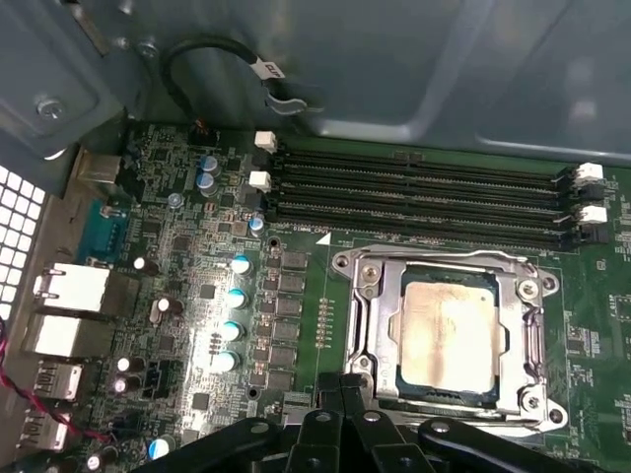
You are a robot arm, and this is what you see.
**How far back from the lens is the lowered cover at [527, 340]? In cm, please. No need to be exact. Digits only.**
16

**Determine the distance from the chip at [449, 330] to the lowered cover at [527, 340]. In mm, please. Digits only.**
35

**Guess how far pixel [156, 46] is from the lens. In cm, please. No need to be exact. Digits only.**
15

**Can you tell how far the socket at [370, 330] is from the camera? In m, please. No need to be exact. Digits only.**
0.17

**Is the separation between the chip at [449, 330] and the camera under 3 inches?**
No

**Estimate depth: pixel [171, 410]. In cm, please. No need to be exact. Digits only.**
16

